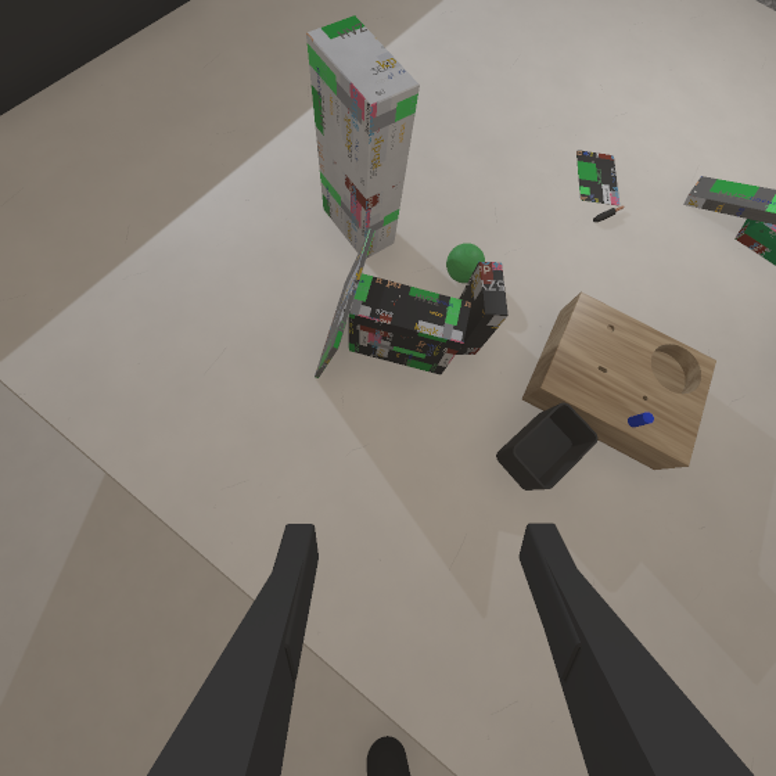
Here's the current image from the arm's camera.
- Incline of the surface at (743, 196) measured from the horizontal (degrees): 22
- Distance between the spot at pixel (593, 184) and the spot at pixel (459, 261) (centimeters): 26
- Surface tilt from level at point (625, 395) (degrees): 0
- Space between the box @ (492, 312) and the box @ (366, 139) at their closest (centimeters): 11
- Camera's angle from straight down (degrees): 18
